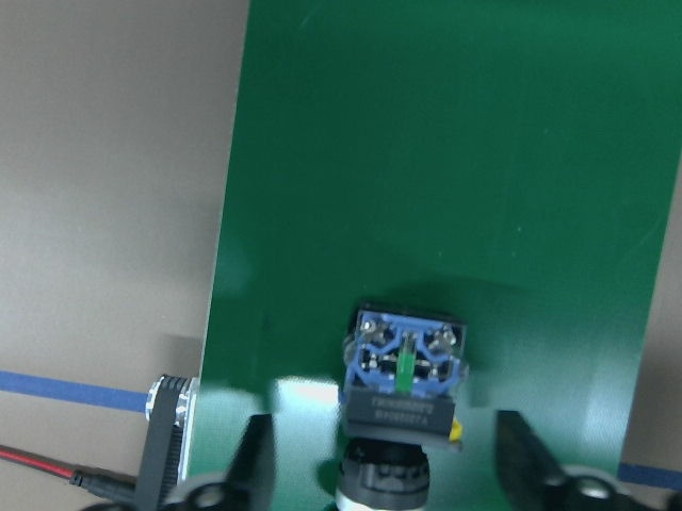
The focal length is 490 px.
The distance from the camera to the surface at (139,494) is 0.198 m.
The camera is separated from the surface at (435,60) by 0.163 m.
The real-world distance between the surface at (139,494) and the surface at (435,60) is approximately 0.199 m.
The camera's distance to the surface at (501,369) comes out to 0.169 m.
